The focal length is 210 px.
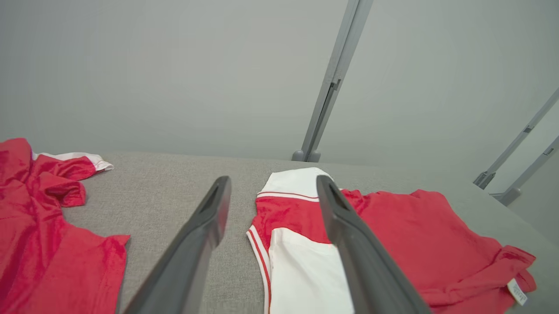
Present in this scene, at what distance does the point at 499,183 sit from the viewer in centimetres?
111.6

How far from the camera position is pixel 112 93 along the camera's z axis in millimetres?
544

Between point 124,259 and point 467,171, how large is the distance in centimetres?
140.1

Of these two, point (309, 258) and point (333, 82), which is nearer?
point (309, 258)

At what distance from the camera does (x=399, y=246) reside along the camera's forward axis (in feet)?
1.02

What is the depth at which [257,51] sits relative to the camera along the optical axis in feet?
1.85

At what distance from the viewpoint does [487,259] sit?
1.058ft

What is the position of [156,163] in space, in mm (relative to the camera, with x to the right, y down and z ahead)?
(-222, 20, 389)

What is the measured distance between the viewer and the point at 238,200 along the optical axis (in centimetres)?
33.6

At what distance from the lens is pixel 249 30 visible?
53.2cm

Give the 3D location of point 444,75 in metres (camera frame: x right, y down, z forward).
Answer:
(0.574, -0.268, 0.723)

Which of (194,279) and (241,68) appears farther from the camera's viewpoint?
(241,68)

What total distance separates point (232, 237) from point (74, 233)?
17.1 centimetres

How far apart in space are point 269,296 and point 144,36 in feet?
1.92

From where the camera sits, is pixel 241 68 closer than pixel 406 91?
Yes

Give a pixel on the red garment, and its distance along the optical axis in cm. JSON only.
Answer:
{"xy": [419, 235], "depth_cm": 33.1}

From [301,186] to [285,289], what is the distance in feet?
0.62

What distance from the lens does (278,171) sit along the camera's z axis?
1.440ft
